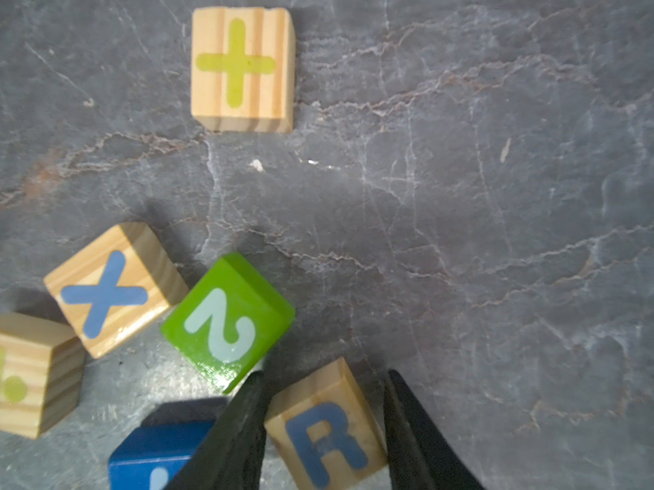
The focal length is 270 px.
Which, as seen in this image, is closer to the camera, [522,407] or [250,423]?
[250,423]

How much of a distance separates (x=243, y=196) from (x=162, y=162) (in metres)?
0.031

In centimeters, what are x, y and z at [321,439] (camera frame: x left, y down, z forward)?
(0.2, 5.6, 8.6)

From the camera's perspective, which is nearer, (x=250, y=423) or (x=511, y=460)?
(x=250, y=423)

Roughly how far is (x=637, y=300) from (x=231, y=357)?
0.459ft

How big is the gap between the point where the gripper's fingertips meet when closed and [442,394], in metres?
0.041

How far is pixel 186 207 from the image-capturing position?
3.84 inches

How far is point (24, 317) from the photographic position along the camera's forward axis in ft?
0.320

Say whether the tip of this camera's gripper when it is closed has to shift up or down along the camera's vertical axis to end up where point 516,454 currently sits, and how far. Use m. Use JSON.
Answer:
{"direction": "down", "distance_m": 0.022}

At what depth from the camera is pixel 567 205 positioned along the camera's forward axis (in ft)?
0.314

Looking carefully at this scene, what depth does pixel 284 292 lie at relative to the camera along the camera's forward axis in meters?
0.098

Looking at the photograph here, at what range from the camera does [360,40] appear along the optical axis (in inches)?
3.65

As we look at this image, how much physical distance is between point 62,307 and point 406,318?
112 millimetres

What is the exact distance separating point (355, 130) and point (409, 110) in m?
0.019

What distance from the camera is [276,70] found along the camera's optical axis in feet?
0.262

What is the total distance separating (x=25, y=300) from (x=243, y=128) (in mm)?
100

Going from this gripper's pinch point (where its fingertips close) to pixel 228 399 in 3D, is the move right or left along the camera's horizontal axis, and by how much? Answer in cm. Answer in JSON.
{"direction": "left", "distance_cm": 3.6}

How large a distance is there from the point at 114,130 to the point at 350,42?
0.288 ft

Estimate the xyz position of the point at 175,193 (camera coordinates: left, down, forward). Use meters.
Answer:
(0.054, -0.017, 0.097)

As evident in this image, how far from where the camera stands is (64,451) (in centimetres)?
10.4

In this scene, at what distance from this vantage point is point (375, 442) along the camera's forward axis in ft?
0.280

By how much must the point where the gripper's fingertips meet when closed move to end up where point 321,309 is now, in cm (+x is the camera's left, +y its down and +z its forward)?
(0.2, -2.7, 0.2)

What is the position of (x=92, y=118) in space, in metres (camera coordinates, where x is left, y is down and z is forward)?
(0.084, -0.042, 0.096)

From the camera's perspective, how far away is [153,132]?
0.315 feet
